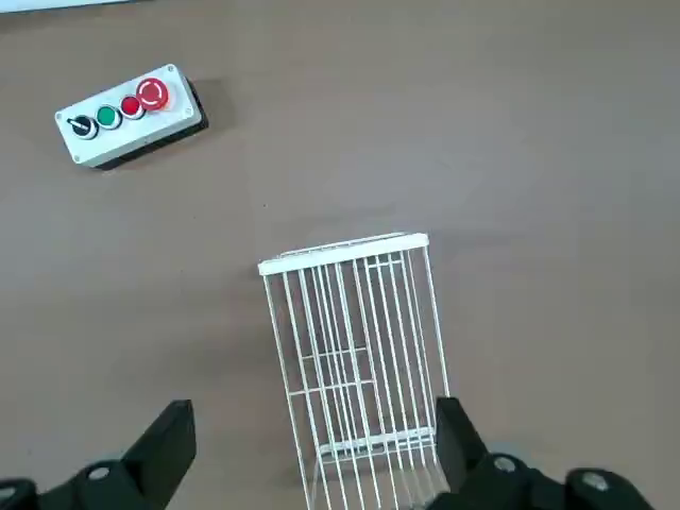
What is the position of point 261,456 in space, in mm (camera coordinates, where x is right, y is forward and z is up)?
(-121, 622, -304)

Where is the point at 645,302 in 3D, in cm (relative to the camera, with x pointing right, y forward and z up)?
(45.1, 60.5, -6.7)

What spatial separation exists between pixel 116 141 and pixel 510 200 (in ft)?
1.784

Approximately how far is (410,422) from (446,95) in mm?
485

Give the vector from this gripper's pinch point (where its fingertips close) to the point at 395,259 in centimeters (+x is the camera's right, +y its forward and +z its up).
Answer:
(8.8, 44.6, 5.0)

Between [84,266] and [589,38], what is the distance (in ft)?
2.618

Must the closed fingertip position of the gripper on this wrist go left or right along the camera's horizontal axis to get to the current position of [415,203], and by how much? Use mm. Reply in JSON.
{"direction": "right", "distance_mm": 116}

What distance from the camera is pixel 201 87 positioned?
0.582 m

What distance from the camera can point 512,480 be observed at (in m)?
0.090

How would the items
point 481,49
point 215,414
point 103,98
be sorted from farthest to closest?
point 215,414, point 481,49, point 103,98

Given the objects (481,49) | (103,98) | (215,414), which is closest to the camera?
(103,98)

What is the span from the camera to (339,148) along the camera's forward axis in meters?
0.589

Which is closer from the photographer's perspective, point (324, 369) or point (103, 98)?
point (103, 98)

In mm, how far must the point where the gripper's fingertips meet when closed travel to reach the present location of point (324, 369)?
469

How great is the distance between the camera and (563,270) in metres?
0.602

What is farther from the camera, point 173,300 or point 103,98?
point 173,300

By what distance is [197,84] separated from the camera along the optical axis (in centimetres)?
58.2

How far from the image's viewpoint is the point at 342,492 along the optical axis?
1.801ft

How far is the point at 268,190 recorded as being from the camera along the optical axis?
59.3cm

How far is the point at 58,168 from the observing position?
0.590 m

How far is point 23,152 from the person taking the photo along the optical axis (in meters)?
0.588

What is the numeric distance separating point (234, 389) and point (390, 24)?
576mm

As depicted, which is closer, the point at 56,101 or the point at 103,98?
the point at 103,98

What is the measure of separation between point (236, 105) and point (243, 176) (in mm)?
101

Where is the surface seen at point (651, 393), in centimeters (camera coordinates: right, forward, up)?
(46.8, 61.5, -20.6)

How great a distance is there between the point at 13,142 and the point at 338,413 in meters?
0.614

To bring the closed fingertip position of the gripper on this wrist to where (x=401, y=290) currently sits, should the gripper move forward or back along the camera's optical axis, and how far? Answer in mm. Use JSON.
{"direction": "forward", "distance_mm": 448}
